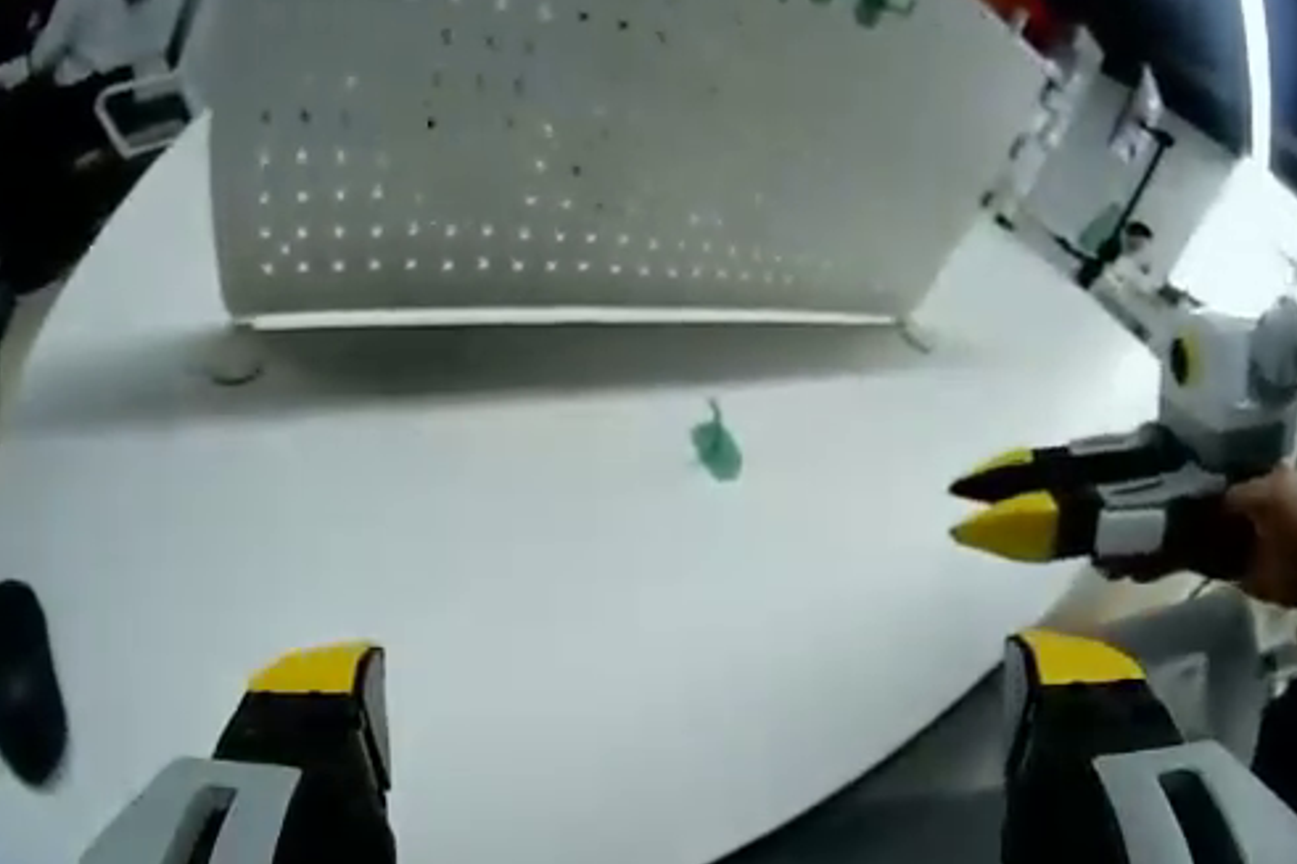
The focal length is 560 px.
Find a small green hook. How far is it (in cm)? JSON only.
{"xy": [714, 445], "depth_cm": 38.1}
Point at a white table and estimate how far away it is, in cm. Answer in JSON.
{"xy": [445, 558], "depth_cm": 25.6}
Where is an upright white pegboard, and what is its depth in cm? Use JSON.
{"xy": [550, 83], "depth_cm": 29.9}
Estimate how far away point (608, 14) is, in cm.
28.1
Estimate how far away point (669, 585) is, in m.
0.293
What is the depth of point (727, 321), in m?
0.526
